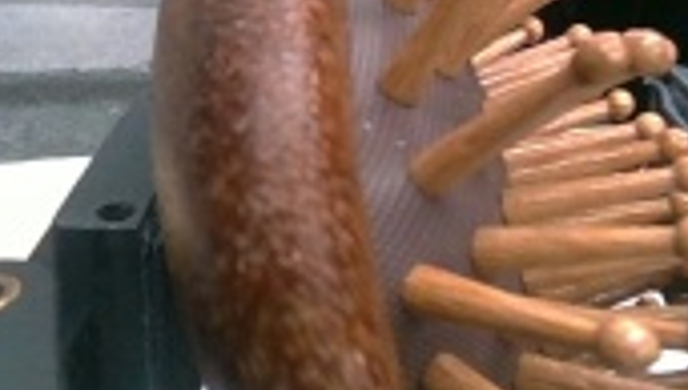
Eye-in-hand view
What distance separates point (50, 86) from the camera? Maybe 55.1in.
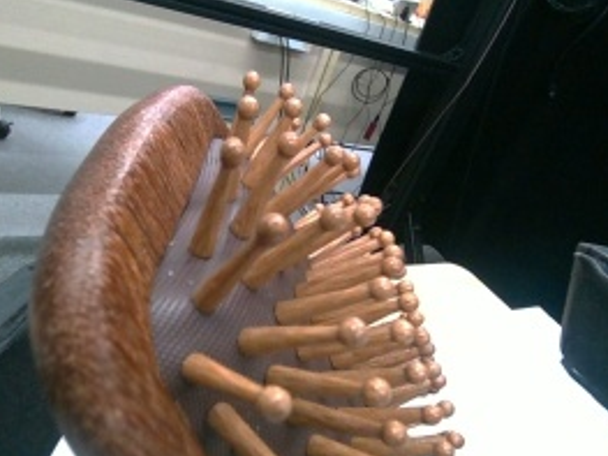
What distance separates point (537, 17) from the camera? Maybe 48.1in.
